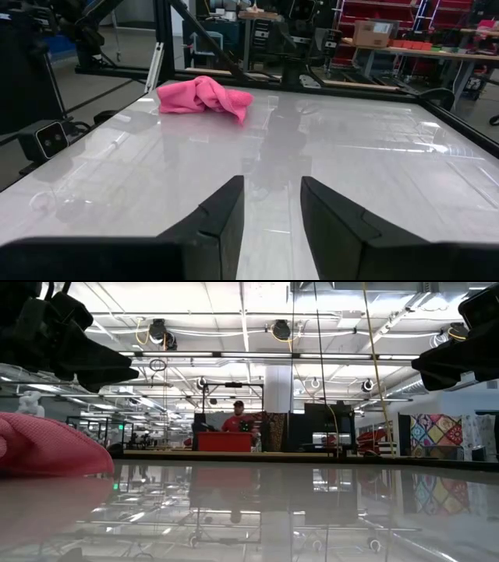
Which has the lower depth value, pixel x=297, y=211 or pixel x=300, y=145? pixel x=297, y=211
i need the depth for the towel at x=204, y=98 49.6 centimetres
Report the depth value at pixel x=69, y=193. 29.2 centimetres
Can you tell how far pixel x=428, y=156 is from the camera? 42.9 centimetres
Estimate the distance from the camera to pixel x=309, y=162. 38.9 centimetres
